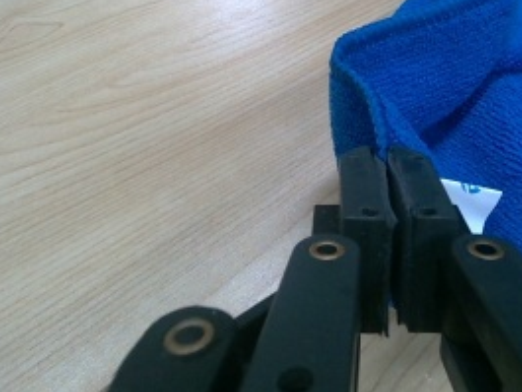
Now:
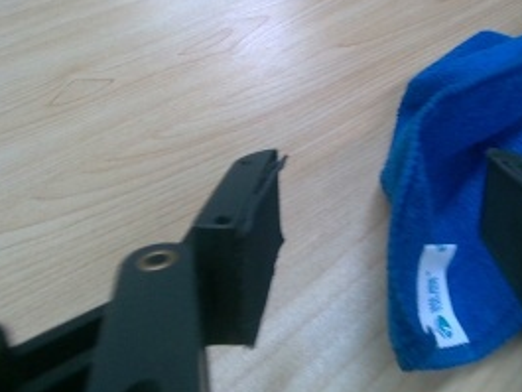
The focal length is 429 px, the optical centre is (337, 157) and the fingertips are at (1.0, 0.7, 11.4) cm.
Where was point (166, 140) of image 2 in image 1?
[124, 89]
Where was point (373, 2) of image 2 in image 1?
out of view
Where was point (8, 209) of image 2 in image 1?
out of view
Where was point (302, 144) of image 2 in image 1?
[272, 92]
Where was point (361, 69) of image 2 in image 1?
[335, 12]
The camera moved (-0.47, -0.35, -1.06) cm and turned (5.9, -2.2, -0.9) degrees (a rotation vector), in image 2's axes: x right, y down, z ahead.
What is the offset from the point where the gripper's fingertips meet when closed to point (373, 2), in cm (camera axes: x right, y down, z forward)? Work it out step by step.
In image 1: out of view, so can't triangulate
Estimated depth ≈ 28.8 cm
Right of the camera = (x - centre x) × depth / focal length = (373 - 337) × 28.8 / 429 = 2.4 cm
Down from the camera = (y - centre y) × depth / focal length = (2 - 157) × 28.8 / 429 = -10.4 cm
Offset = (right, down, depth) - fingertips = (2.4, -10.4, 28.8) - (1.0, 0.7, 11.4) = (1.4, -11.1, 17.4) cm
Between the fingers? no
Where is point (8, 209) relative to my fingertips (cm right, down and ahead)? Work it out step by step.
In image 1: out of view, so can't triangulate
Estimated depth ≈ 17.1 cm
Right of the camera ≈ -13.3 cm
Down from the camera ≈ 2.1 cm
Offset = (right, down, depth) - fingertips = (-13.3, 2.1, 17.1) - (1.0, 0.7, 11.4) = (-14.3, 1.4, 5.7) cm
Between the fingers? no
